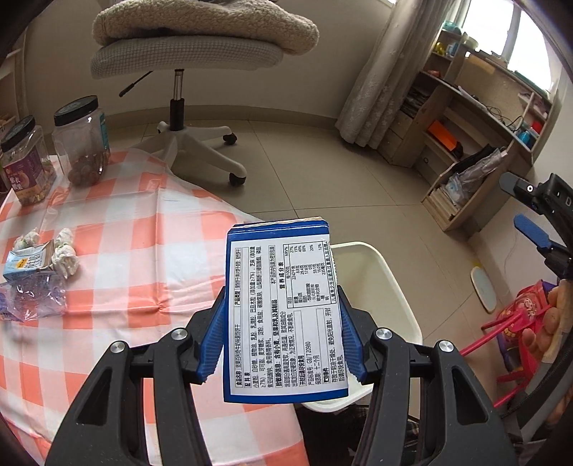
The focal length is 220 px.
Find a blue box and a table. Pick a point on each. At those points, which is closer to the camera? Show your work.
Blue box: at (283, 312), depth ≈ 9.5 cm
Table: at (143, 258), depth ≈ 25.0 cm
Compare the depths: 9.5 < 25.0
Closer to the camera: blue box
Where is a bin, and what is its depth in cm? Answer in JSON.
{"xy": [390, 287], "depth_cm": 33.3}
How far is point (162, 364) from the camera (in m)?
0.06
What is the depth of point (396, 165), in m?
1.35
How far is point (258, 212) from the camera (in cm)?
72.6
